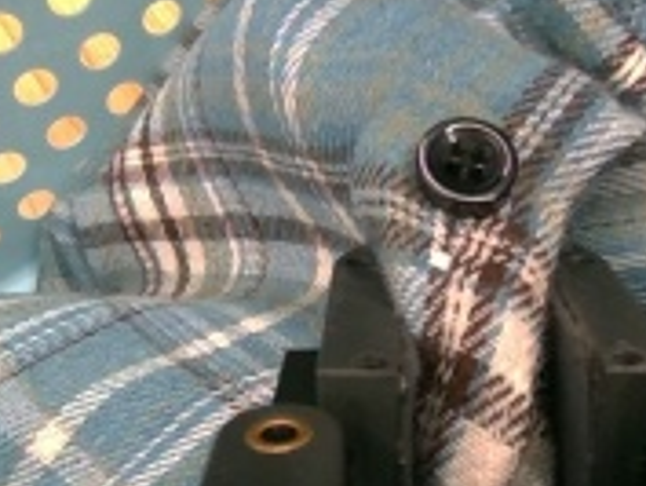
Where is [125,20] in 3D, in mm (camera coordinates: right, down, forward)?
(-41, -46, 170)

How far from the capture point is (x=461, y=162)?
70 millimetres

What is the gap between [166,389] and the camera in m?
0.102

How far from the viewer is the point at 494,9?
86 mm

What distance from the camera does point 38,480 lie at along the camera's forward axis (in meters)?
0.098

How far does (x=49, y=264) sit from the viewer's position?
0.191 meters

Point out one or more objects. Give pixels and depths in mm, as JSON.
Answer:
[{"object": "dark button", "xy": [461, 166], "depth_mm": 70}, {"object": "plaid shirt", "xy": [644, 158], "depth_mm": 79}]

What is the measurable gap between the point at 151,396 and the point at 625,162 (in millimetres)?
63

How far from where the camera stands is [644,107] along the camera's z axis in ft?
0.264

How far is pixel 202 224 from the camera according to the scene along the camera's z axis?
138mm

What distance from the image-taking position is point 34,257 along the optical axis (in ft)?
0.664

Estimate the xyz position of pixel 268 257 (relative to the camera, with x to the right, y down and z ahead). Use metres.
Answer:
(-0.008, 0.002, 0.124)

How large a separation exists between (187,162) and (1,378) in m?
0.045

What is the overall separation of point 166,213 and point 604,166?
93 mm
